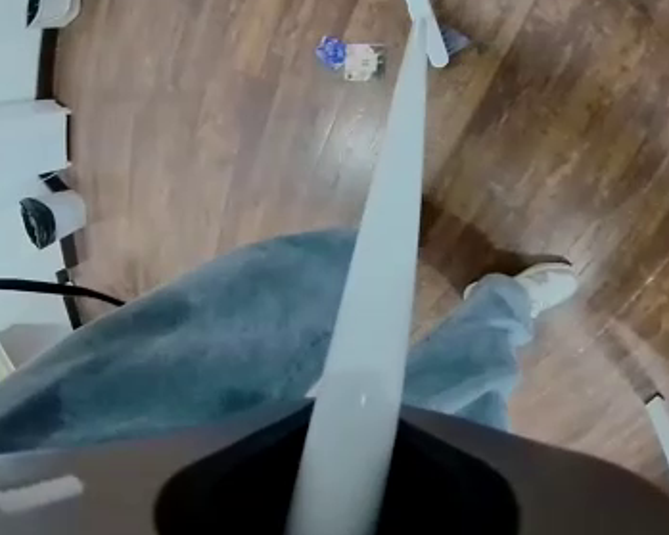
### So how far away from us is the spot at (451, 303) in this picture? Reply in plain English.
The spot at (451, 303) lies at roughly 27.6 inches from the camera.

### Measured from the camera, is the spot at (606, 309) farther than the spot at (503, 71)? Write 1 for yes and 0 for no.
1

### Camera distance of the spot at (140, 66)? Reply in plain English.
The depth of the spot at (140, 66) is 29.7 inches.

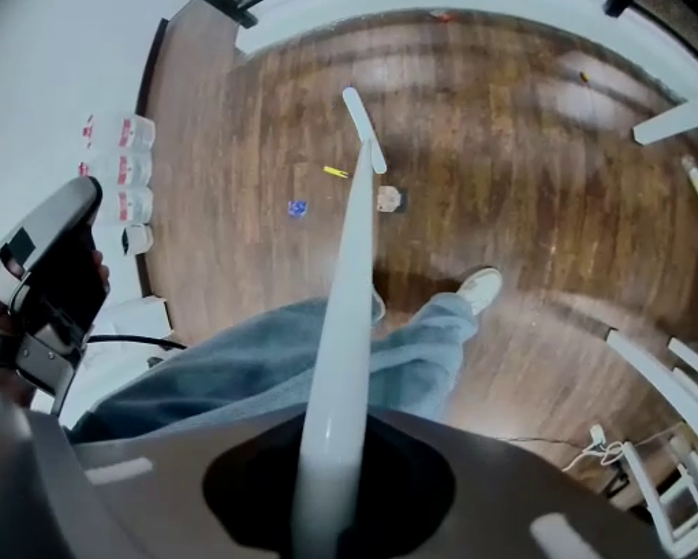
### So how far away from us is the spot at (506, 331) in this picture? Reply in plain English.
The spot at (506, 331) lies at roughly 23.6 inches from the camera.

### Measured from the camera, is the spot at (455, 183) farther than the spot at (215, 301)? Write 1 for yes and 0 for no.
0

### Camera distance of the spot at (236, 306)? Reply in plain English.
The depth of the spot at (236, 306) is 38.7 inches.

